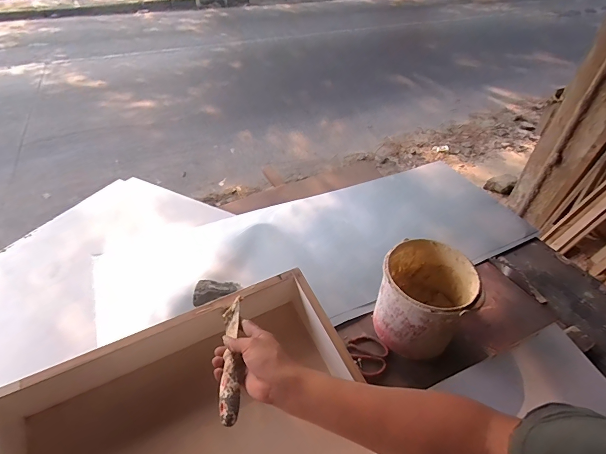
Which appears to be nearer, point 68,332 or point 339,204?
point 68,332

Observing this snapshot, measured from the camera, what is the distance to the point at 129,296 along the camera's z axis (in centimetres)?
82.7

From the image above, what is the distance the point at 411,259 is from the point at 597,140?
1630 millimetres

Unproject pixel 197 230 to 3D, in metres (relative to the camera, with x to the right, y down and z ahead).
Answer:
(-0.301, 0.009, 1.004)

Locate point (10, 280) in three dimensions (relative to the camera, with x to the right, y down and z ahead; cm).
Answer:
(-74.5, 13.5, 89.6)

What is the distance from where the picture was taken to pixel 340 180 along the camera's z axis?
1236 millimetres

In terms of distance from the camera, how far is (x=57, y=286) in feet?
2.797

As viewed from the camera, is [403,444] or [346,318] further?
[346,318]

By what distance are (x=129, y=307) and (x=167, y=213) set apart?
35.8 centimetres

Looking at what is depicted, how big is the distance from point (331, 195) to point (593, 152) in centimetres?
154.9

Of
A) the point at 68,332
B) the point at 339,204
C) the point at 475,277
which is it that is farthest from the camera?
the point at 339,204

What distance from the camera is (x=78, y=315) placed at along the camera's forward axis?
2.592ft

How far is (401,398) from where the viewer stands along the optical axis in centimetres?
41.3

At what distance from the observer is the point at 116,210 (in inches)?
41.24

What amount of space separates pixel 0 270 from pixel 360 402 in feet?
3.306

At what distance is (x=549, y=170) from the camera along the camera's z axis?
2009mm

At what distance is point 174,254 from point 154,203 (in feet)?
0.852

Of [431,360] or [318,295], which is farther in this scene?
[318,295]

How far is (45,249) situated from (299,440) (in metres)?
0.849

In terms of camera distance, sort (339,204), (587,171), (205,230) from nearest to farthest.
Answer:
(205,230) < (339,204) < (587,171)

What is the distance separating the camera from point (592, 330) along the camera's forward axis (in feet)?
2.645

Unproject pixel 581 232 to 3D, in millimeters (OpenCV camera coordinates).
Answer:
(1485, 27, 1878)

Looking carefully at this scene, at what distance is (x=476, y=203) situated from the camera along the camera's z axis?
1.100 metres
